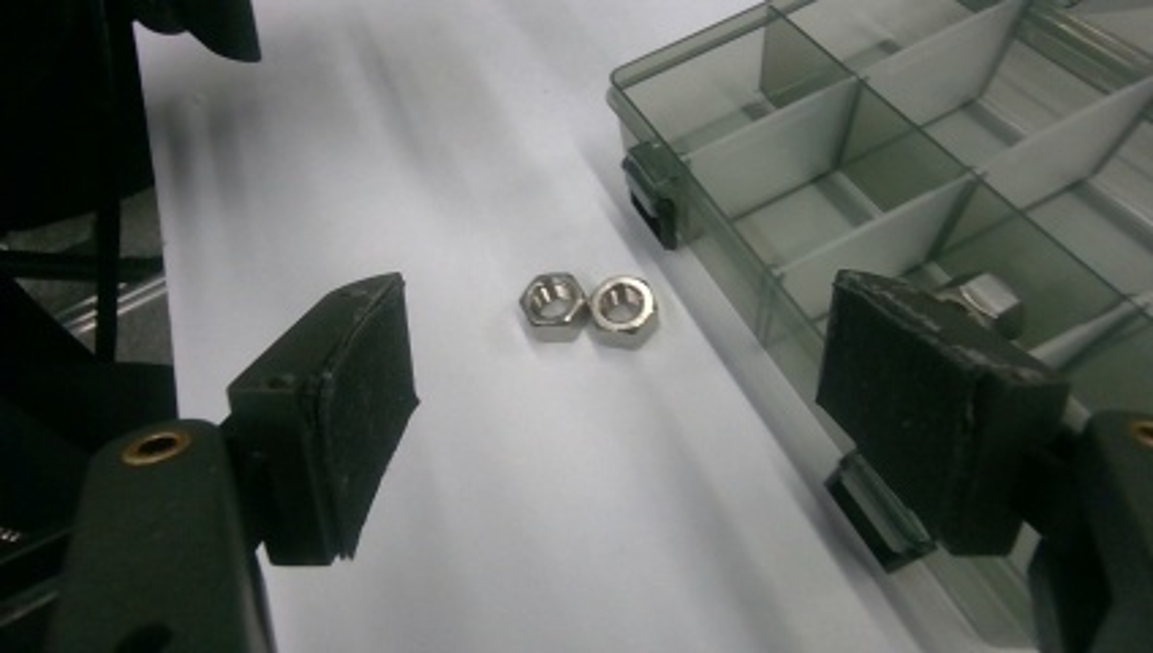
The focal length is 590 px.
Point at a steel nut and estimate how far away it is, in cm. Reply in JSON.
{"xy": [983, 295], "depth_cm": 16.1}
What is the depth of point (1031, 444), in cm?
7.1
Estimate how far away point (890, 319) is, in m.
0.09
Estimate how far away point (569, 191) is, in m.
0.23
